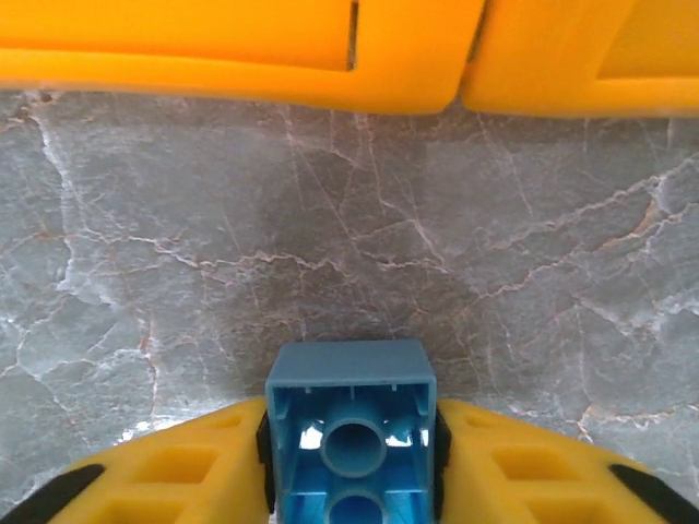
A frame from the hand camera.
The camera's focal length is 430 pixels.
> The glinting blue lego at (350, 377) is how far from the camera? In m, please. Tell me briefly.
The glinting blue lego at (350, 377) has a depth from the camera of 0.081 m.
> What depth would a depth sensor at the camera report for the table at (360, 263)? In m, please. Tell me briefly.
In camera coordinates, the table at (360, 263) has a depth of 0.099 m.
> Distance, the table at (360, 263) to the glinting blue lego at (350, 377)? In m, please. Tell me briefly.
Between the table at (360, 263) and the glinting blue lego at (350, 377), the distance is 0.028 m.
> Quick one: depth of the spot at (76, 128)? In m, please. Tell me briefly.
The z-distance from the camera to the spot at (76, 128) is 0.094 m.
